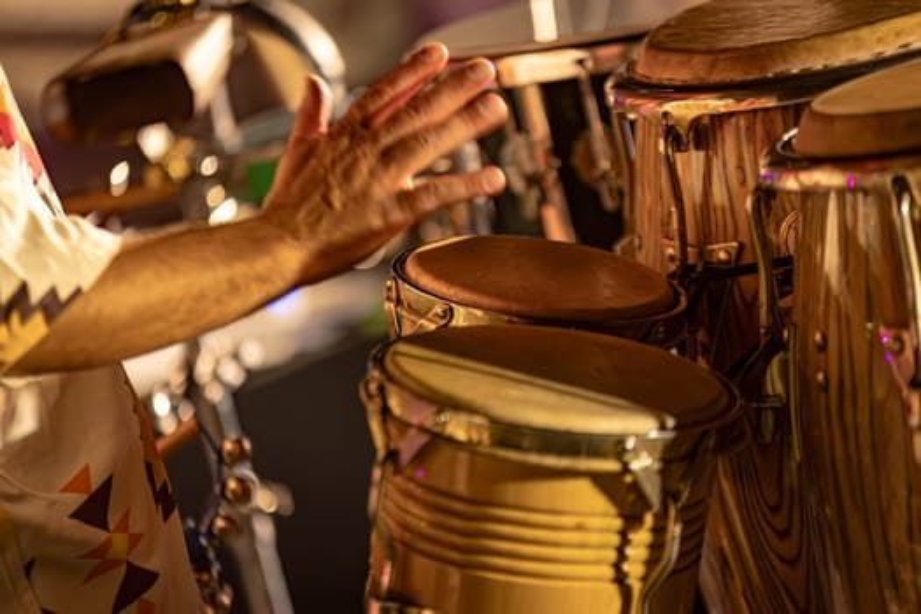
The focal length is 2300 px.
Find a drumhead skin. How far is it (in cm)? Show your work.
Location: (549, 385)
Opposite edges: (385, 371), (732, 399)
Apparent size = √((732 - 385)² + (399 - 371)²) = 348 px
Real size ≈ 20.6 cm
Depth = focal length · real size / apparent size = 2300 · 20.6 / 348 = 136.1 cm
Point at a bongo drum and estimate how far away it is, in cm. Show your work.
Location: (532, 288)
Opposite edges: (388, 281), (683, 299)
Apparent size = √((683 - 388)² + (299 - 281)²) = 296 px
Real size ≈ 19.8 cm
Depth = focal length · real size / apparent size = 2300 · 19.8 / 296 = 153.9 cm
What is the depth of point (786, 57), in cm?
151.1
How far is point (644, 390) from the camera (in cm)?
135.8
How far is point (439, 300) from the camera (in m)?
1.534
